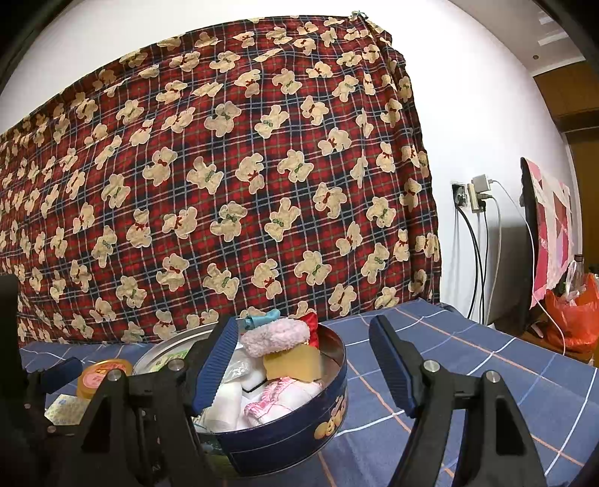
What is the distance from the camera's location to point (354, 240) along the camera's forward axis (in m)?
0.488

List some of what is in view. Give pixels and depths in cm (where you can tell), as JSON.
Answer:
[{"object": "gold-rimmed jar lid", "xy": [103, 375]}, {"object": "orange bag", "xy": [574, 319]}, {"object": "round blue cookie tin", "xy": [292, 439], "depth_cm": 13.2}, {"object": "pink-and-white cloth", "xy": [279, 398], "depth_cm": 18.8}, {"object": "yellow sponge", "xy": [294, 362], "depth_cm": 22.7}]

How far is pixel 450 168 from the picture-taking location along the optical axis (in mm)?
568

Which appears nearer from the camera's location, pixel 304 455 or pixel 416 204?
pixel 304 455

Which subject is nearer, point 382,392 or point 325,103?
point 382,392

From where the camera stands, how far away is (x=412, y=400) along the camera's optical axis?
0.056m

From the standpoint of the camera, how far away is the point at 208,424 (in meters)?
0.158

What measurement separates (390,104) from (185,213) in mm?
551

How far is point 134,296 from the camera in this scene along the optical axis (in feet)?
1.238

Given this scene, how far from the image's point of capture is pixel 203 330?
342 millimetres

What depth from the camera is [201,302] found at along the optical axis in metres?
0.425

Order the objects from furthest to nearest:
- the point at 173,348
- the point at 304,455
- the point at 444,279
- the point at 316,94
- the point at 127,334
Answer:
the point at 444,279 > the point at 316,94 > the point at 127,334 > the point at 173,348 > the point at 304,455

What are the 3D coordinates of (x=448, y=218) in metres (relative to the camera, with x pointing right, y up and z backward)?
(0.428, 0.078, -0.564)

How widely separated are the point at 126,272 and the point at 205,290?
178 millimetres

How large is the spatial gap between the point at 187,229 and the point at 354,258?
350 mm

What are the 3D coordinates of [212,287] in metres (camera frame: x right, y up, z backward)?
(-0.174, -0.085, -0.430)

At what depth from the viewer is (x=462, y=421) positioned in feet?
0.457

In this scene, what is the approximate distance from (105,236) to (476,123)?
3.904 feet
